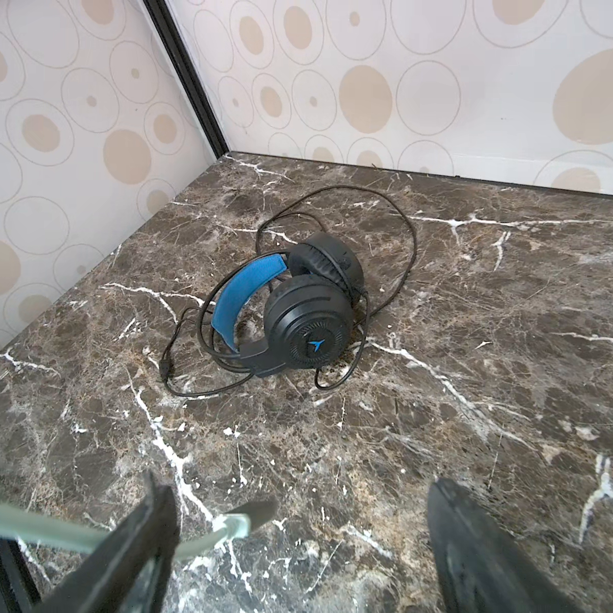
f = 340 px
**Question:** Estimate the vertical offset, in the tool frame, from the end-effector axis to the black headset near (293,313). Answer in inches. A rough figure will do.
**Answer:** down 3 in

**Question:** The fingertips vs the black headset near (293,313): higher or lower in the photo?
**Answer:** lower

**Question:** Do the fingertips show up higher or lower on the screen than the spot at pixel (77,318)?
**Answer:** lower

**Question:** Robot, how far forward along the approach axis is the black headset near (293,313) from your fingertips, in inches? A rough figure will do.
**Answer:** 9 in

